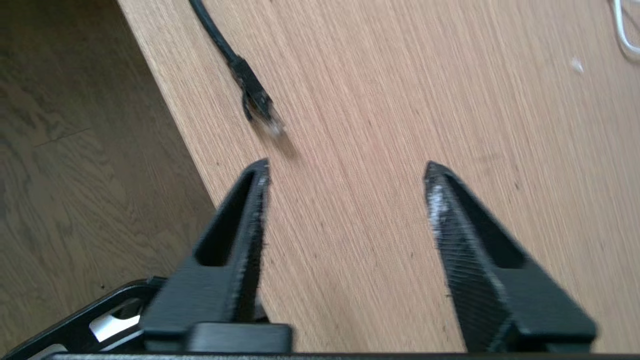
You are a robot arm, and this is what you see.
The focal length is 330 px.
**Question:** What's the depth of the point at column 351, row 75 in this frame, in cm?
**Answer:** I'd estimate 19.4 cm.

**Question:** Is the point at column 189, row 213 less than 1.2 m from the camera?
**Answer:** Yes

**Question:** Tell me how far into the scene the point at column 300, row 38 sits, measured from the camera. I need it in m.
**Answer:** 0.184 m.

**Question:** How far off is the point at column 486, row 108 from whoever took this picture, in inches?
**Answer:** Looks like 8.8 in.

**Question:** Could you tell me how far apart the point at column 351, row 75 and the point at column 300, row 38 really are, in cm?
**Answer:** It comes to 3.6 cm.

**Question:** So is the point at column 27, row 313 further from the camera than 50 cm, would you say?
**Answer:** Yes

